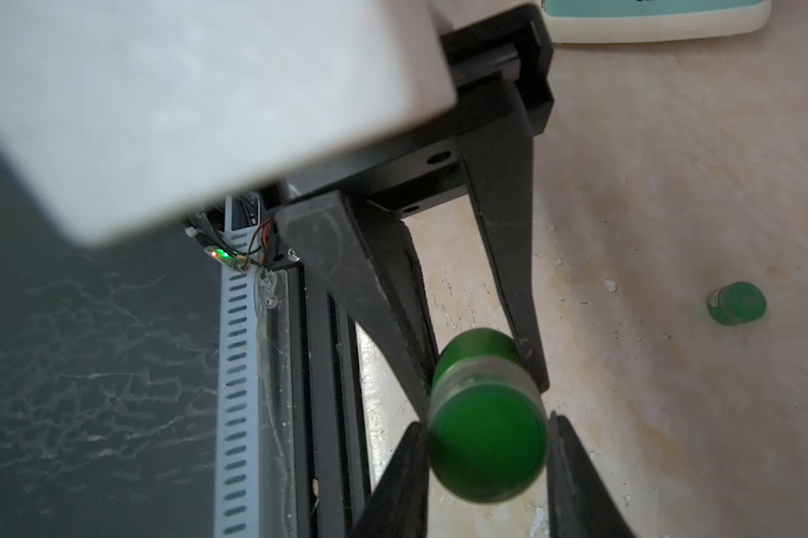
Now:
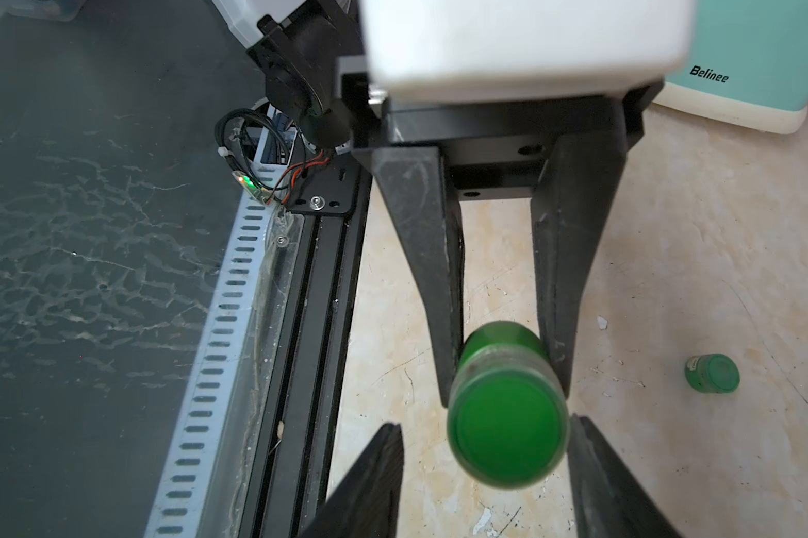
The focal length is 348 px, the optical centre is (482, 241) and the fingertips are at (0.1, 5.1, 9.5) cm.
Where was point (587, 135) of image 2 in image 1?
[484, 129]
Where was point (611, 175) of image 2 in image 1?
[521, 161]
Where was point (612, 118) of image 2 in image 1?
[508, 102]
